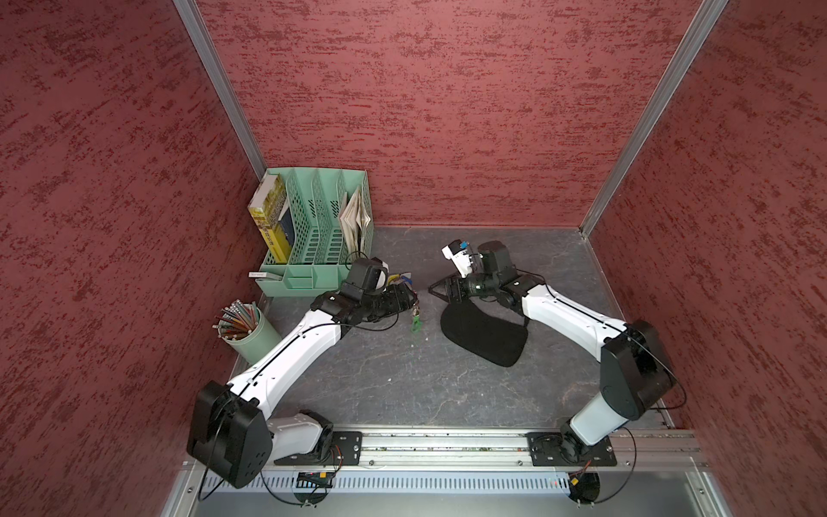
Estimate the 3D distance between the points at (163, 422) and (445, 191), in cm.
98.9
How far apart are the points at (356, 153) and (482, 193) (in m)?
0.46
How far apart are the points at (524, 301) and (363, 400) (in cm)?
51.2
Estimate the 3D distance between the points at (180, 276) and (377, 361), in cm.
52.9
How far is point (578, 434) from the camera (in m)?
0.64
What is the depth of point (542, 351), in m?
0.92
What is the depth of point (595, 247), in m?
1.23
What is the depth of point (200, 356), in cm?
78.9
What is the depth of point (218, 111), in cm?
85.5
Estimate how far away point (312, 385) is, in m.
0.85
